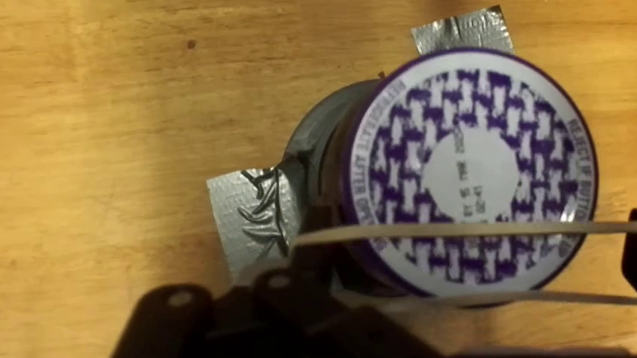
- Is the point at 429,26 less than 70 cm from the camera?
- yep
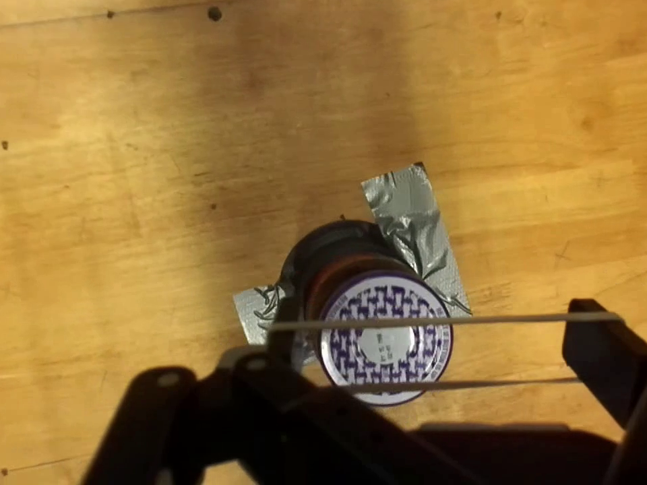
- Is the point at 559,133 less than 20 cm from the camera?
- nope
